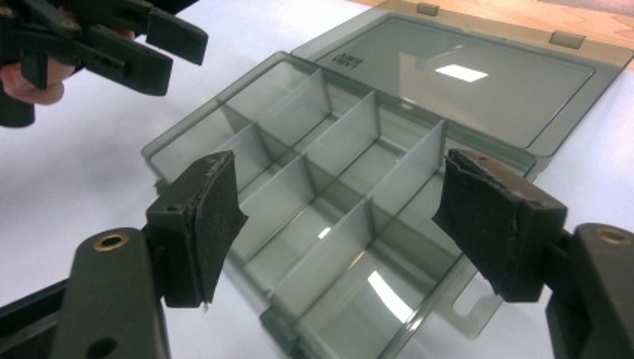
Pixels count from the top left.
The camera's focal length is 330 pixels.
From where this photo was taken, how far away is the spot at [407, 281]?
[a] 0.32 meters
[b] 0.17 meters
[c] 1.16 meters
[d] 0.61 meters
[b]
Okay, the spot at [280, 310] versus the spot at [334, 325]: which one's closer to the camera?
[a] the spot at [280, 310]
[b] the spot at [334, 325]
[a]
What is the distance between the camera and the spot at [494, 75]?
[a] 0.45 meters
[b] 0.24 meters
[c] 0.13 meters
[b]
